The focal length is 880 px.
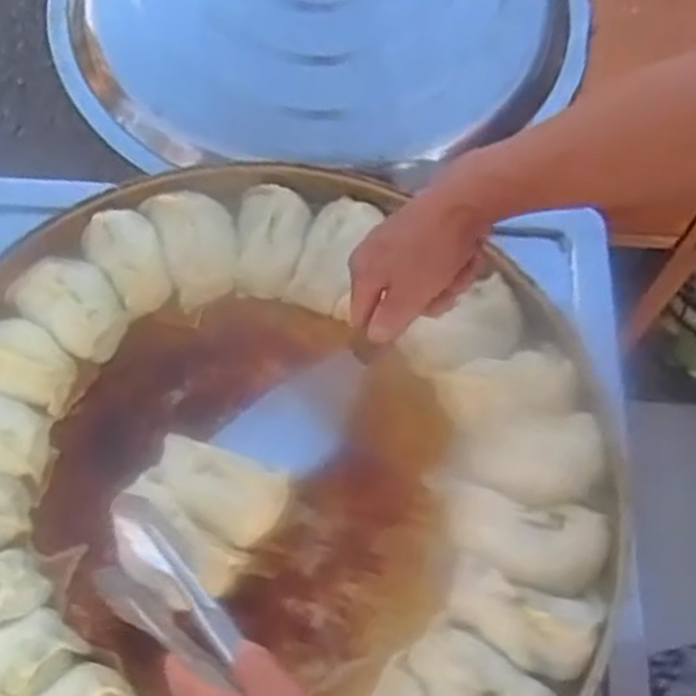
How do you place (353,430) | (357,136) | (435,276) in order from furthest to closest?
(357,136) → (353,430) → (435,276)

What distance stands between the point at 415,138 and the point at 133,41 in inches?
11.97

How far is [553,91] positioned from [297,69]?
0.833ft

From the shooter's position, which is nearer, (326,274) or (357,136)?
(326,274)

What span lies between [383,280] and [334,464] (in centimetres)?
17.5

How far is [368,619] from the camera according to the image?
66.1 cm

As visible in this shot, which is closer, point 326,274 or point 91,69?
point 326,274

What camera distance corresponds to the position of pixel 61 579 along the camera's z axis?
658 mm

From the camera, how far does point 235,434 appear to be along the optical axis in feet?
2.302

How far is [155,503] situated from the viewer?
647 millimetres

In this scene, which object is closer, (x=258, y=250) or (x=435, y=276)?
(x=435, y=276)

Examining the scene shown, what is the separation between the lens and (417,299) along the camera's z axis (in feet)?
1.961

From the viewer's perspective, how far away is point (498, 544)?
65.1 cm

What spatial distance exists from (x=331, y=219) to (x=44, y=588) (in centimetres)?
37.7

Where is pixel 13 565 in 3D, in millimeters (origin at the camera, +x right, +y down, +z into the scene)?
(-251, 163, 634)

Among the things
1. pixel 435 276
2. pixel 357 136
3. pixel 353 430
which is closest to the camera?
pixel 435 276

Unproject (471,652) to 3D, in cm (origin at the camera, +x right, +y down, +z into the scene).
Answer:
(8.2, 21.0, 62.1)

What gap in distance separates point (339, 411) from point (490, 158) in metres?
0.268

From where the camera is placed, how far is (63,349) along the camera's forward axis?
711 millimetres

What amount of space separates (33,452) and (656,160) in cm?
48.7

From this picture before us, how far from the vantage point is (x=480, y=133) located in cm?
88.9

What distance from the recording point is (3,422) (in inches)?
26.49

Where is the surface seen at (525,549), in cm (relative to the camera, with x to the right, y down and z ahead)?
(12.4, 14.5, 65.0)
